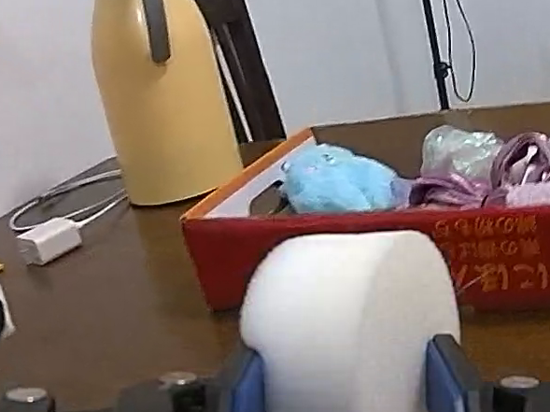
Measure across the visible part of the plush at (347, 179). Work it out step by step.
Real size: about 9.0 cm
Opposite edges: (283, 179), (395, 179)
Size in the image = 395 - 283 = 112 px
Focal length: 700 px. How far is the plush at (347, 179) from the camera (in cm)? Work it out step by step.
Distance from the camera = focal length * real size / size in the image = 700 * 9.0 / 112 = 56.2 cm
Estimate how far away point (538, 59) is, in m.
2.046
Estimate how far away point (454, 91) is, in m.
2.141
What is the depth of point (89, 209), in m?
0.799
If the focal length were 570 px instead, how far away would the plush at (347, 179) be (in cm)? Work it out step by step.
Distance from the camera = focal length * real size / size in the image = 570 * 9.0 / 112 = 45.8 cm
